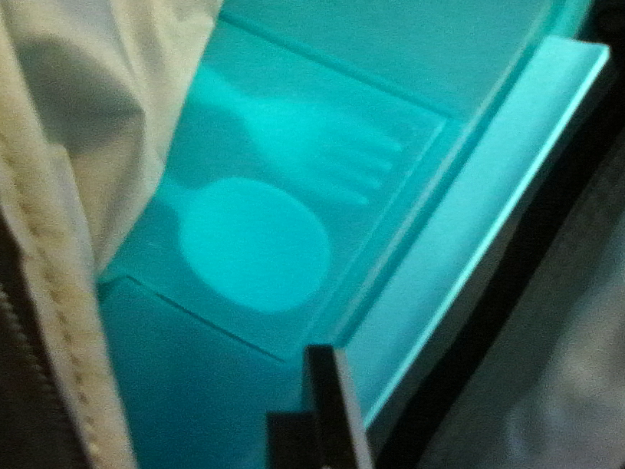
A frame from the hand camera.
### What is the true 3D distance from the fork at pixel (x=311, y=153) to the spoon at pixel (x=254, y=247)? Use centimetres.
3.1 centimetres

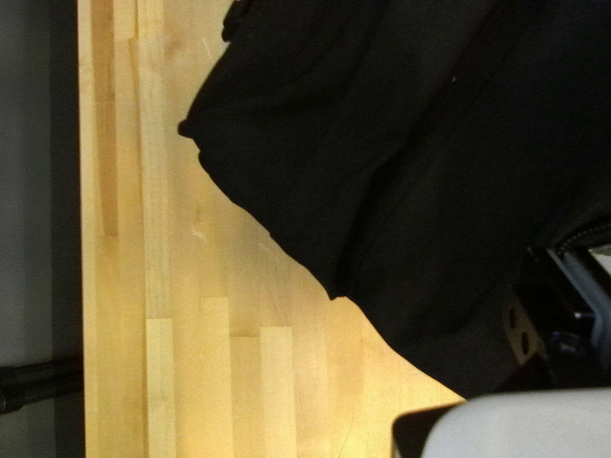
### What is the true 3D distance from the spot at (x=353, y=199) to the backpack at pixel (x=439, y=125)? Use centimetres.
5.5 centimetres

